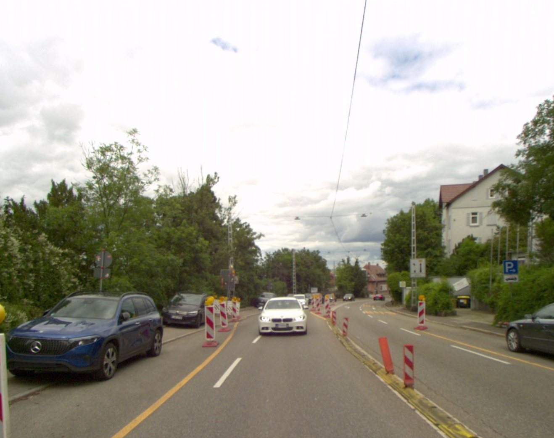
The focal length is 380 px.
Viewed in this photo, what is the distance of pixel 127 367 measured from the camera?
866cm

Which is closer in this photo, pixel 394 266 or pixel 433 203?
pixel 394 266

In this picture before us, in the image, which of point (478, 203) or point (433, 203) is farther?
point (433, 203)

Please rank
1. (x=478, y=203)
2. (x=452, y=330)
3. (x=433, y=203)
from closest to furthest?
(x=452, y=330)
(x=478, y=203)
(x=433, y=203)

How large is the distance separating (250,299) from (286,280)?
104 feet

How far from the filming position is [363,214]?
113 ft

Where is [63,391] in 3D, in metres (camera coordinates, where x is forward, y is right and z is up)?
(6.49, -3.93, -3.13)

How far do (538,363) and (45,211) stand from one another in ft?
76.1

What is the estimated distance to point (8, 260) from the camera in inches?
484

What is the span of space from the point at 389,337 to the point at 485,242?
48.3m

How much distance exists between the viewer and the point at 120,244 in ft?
63.3

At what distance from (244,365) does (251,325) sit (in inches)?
439

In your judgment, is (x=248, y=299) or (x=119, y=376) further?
(x=248, y=299)

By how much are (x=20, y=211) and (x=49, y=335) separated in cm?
1589

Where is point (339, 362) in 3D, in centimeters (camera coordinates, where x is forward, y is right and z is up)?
(860, 151, -339)

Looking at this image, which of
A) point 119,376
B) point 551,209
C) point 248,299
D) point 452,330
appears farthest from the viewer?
point 248,299

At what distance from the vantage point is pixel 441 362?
8.55 m

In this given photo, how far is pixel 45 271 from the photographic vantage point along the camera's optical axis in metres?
14.3

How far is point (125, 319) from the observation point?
7.83 metres

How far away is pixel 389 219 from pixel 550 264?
28.0 metres

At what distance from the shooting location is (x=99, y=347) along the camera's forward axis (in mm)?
6504

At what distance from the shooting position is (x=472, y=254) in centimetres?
4475

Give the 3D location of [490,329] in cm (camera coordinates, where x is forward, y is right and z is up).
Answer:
(1650, 951, -489)
